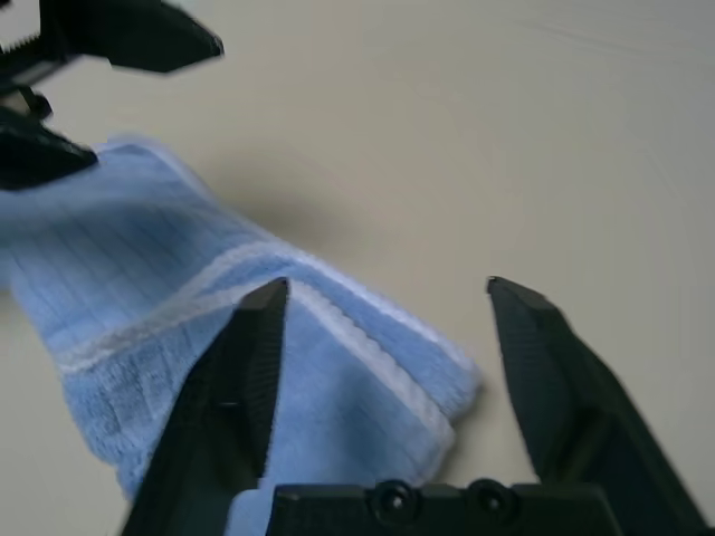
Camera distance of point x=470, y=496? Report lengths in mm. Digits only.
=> 74
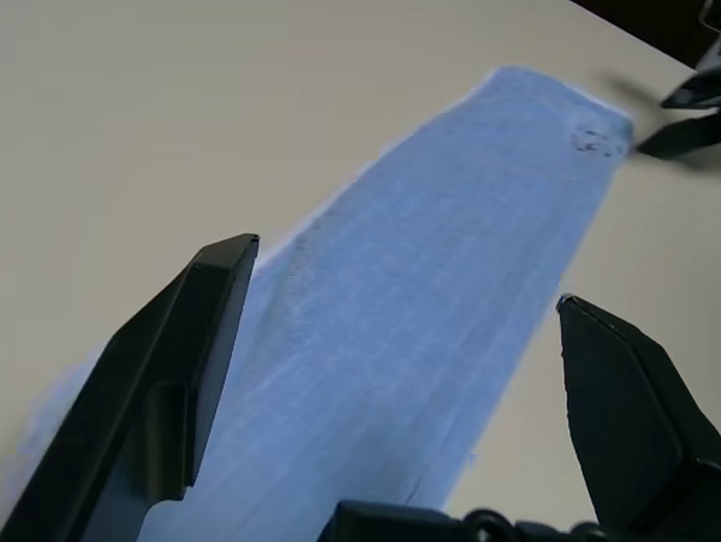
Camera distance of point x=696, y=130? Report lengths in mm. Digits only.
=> 441
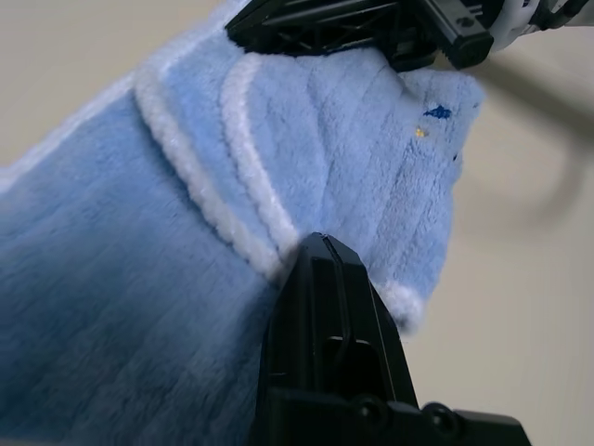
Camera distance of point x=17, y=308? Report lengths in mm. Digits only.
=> 101
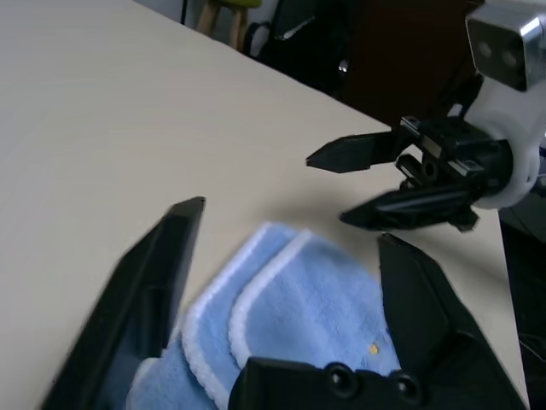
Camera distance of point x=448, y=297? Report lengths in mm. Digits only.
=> 93
